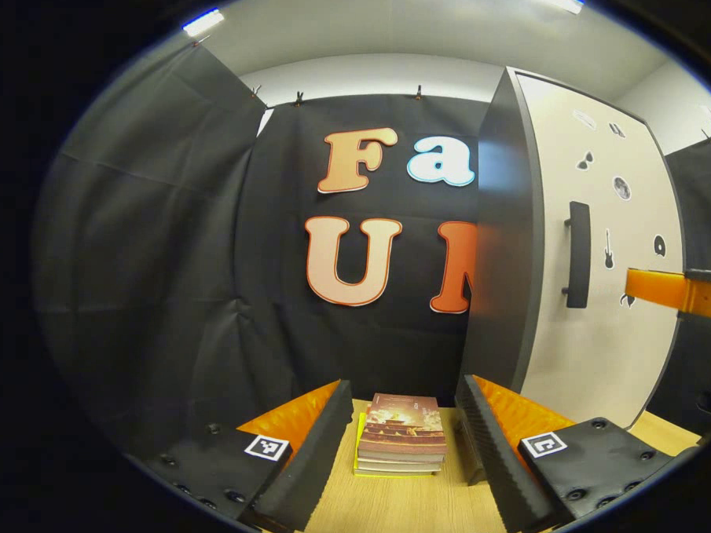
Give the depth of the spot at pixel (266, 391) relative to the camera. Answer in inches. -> 33.3 in
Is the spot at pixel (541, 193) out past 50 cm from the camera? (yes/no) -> no
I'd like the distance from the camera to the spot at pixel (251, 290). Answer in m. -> 0.877 m
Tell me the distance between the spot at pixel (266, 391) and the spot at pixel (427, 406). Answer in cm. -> 63.3 cm
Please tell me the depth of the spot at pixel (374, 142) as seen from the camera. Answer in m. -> 0.841 m
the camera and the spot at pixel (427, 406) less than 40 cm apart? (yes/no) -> no
